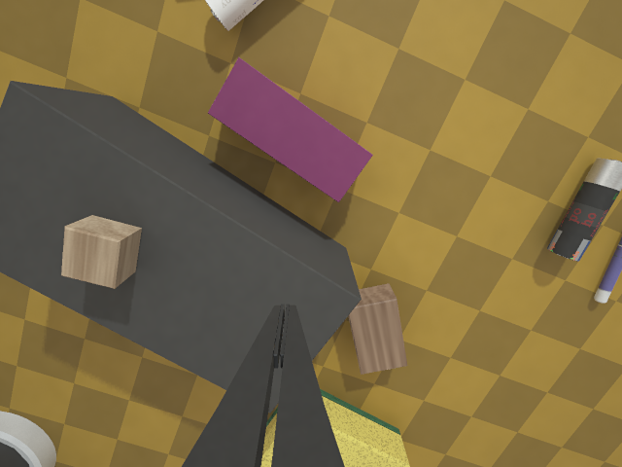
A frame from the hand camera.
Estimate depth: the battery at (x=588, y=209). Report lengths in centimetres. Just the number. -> 23.1
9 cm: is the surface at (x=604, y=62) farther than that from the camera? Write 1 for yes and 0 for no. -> 1
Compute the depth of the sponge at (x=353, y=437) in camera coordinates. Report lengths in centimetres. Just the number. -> 26.8
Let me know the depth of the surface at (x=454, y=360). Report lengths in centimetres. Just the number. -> 28.9
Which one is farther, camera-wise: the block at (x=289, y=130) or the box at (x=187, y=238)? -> block
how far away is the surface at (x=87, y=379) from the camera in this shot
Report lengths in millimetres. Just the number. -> 294
